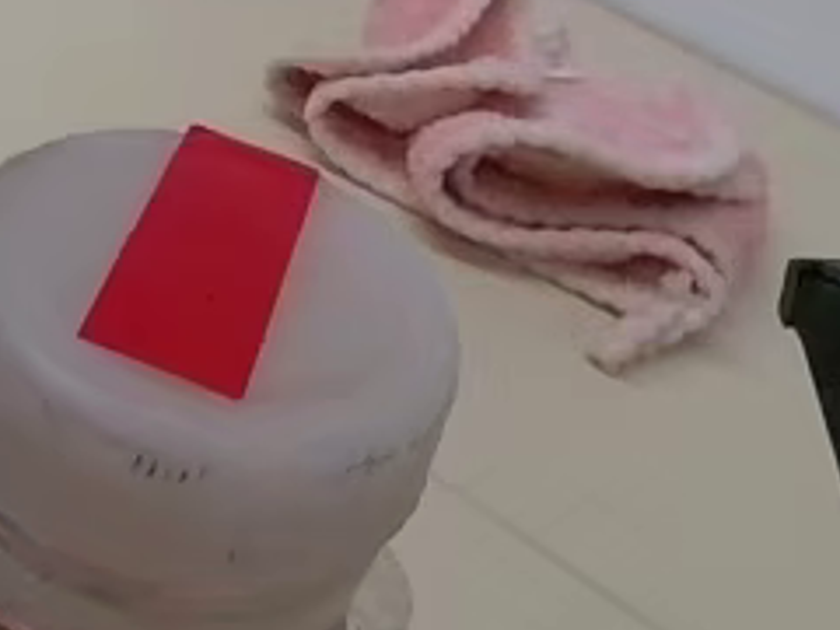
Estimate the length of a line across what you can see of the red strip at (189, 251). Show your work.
Real size ≈ 1.2 cm
Opposite edges: (131, 228), (281, 288)
Size in pixels = √((281 - 131)² + (288 - 228)²) = 162 px
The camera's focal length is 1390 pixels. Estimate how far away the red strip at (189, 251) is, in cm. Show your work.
Depth = focal length × real size / size in pixels = 1390 × 1.2 / 162 = 10.3 cm
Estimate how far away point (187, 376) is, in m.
0.09
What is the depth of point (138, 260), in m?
0.10
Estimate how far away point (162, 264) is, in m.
0.10
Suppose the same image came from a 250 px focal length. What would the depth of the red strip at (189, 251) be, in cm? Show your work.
Depth = focal length × real size / size in pixels = 250 × 1.2 / 162 = 1.9 cm
